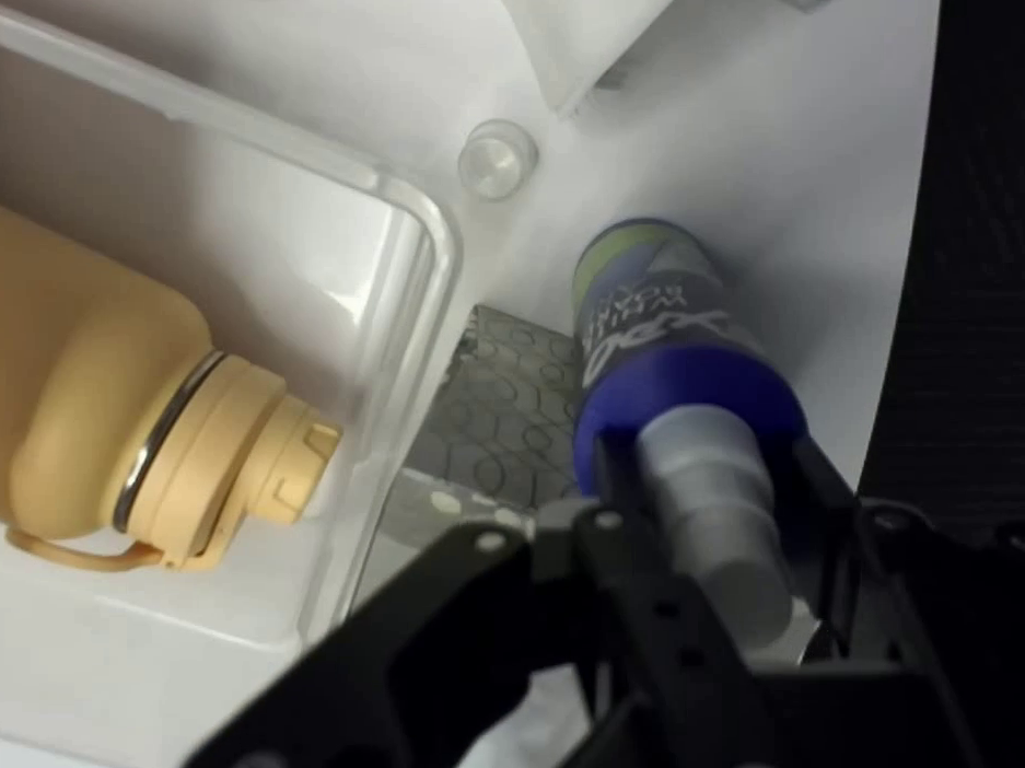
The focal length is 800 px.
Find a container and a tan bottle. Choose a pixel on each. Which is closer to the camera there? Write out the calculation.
Container: at (102, 663), depth ≈ 37.6 cm
Tan bottle: at (140, 435), depth ≈ 23.8 cm
Comparison: 23.8 < 37.6
Answer: tan bottle
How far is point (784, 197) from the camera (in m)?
0.29
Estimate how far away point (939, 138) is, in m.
0.97
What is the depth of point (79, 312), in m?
0.24
